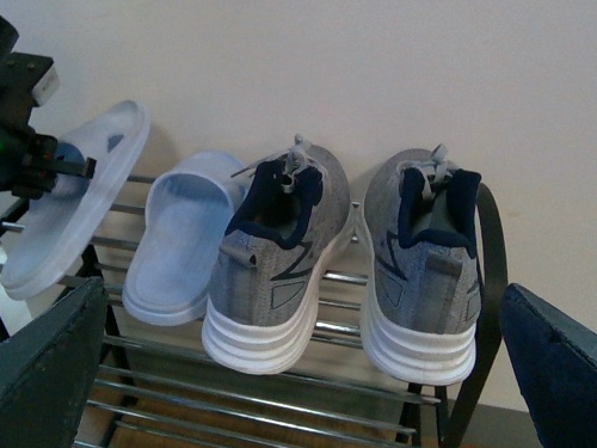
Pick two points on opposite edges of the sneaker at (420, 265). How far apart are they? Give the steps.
Physical size ~ 7.4 cm
Endpoints: (373, 266), (477, 265)
Size in the image = sqrt((477 - 373)**2 + (266 - 265)**2) = 104 px
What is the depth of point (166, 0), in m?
0.504
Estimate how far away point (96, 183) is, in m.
0.401
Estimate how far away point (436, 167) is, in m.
0.399
